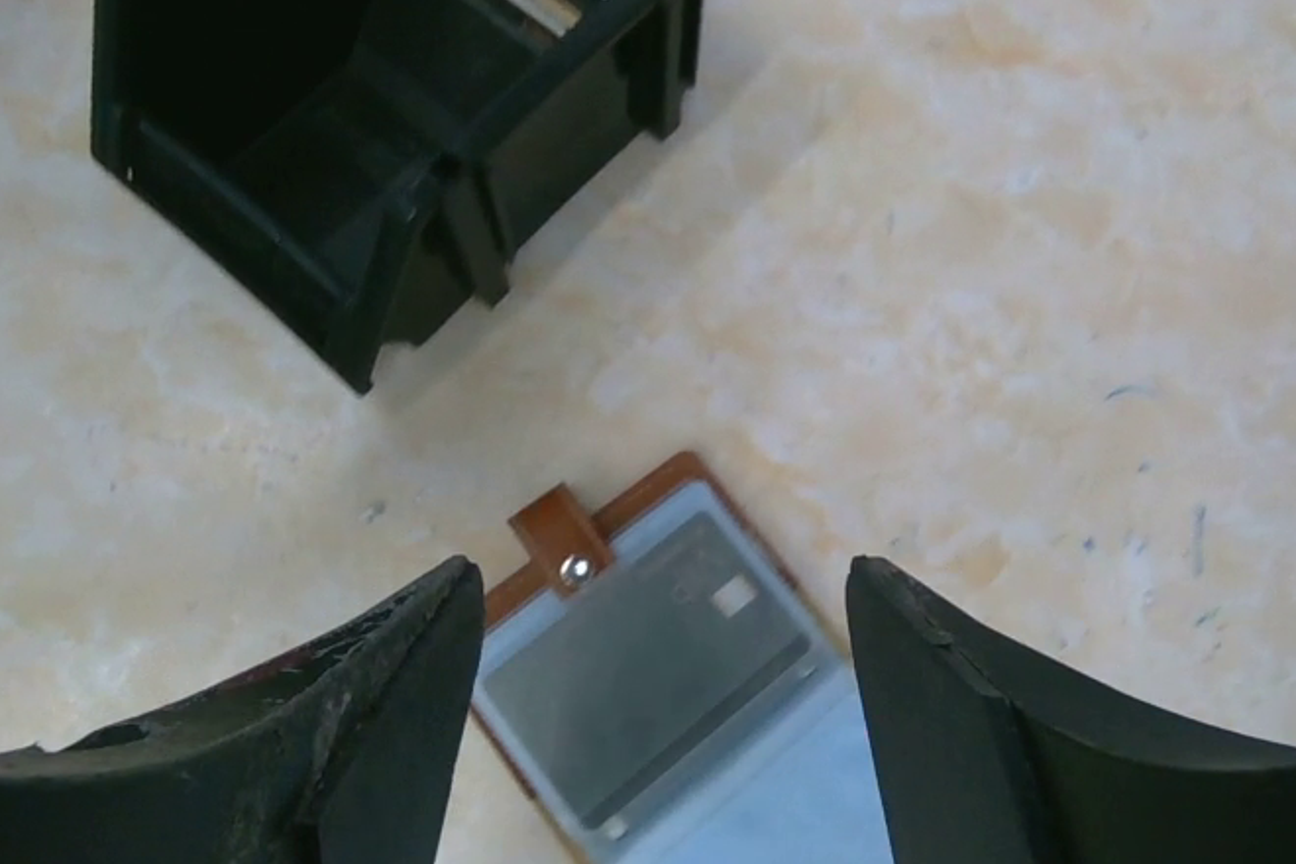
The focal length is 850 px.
1. Tell me the width of the dark grey credit card in the real world. I need it in millimetres.
56
2. Please, the length of the dark grey credit card (millimetres)?
84
